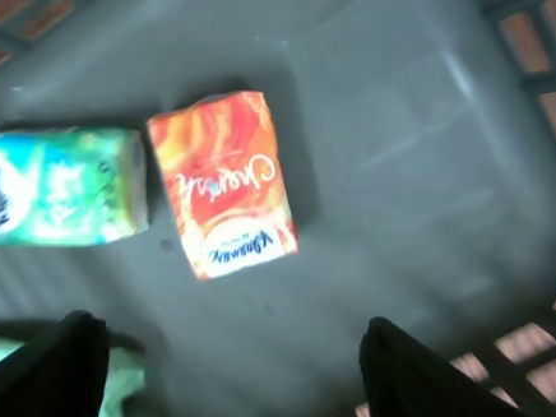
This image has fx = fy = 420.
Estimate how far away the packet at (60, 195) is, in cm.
19.7
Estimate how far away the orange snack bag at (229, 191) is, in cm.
18.7
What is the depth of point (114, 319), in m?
0.227
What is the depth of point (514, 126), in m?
0.186
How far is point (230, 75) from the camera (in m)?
0.200
